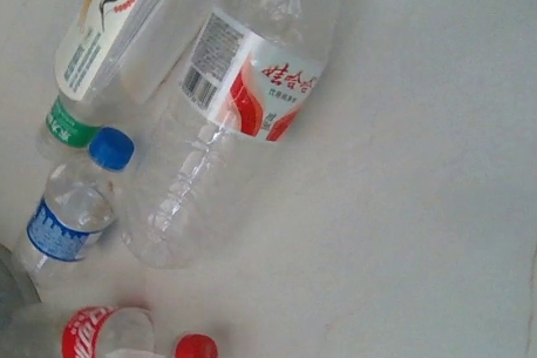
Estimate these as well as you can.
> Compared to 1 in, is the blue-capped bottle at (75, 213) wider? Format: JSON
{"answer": true}
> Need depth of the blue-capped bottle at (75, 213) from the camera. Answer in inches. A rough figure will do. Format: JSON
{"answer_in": 14}
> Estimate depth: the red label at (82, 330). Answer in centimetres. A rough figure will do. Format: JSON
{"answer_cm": 36}
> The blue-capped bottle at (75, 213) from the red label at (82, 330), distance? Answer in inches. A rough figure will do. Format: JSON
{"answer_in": 4}
